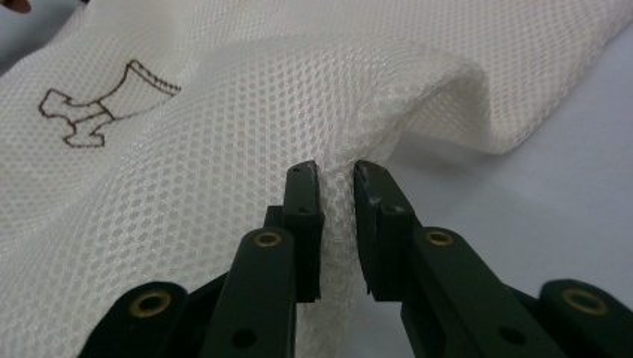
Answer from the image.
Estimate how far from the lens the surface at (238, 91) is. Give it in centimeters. Looks like 14.6 centimeters.
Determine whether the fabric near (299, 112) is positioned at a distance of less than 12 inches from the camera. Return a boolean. true
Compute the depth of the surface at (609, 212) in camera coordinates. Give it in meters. Close to 0.136 meters.
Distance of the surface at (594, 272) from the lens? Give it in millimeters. That's 129 millimeters.
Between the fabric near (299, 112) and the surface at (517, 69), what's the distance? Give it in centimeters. 11.6 centimeters
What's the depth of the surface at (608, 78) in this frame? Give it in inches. About 6.3 inches.
